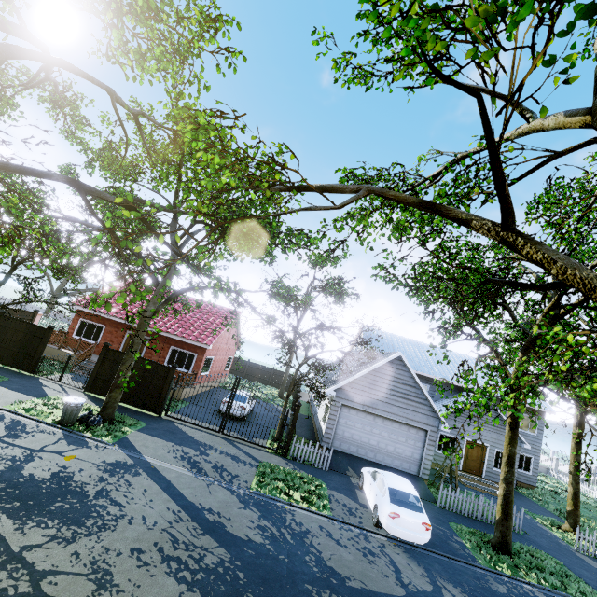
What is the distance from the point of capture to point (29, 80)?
33.8 ft

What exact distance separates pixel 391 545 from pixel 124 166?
19.8 metres

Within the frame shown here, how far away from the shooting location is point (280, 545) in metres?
8.14

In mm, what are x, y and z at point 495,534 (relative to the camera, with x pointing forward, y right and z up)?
(11688, 7725, -9222)

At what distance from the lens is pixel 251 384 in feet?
114

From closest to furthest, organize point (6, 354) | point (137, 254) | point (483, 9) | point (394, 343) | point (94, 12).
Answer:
1. point (483, 9)
2. point (94, 12)
3. point (137, 254)
4. point (6, 354)
5. point (394, 343)

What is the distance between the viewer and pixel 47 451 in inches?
363

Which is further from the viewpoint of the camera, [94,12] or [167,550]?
[167,550]

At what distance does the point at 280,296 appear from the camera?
762 inches

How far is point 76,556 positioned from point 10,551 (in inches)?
44.0

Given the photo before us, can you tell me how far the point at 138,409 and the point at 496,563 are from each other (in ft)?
53.8

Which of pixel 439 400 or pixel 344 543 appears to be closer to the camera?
pixel 344 543

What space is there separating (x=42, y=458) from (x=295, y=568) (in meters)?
7.86

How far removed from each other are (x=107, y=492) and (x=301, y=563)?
18.1 feet

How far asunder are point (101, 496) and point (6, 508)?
1893mm

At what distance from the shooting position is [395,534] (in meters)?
9.89

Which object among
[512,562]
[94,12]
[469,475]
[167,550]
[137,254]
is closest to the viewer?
[94,12]

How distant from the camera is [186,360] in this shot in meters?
21.0

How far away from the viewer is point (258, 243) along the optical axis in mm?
8578

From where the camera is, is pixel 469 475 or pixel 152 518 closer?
pixel 152 518

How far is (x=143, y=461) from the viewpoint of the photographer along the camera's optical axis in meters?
10.5

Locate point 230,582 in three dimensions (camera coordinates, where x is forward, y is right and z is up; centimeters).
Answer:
(641, -145, -610)

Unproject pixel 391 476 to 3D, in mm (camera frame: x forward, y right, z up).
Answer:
(11977, 3724, -7130)
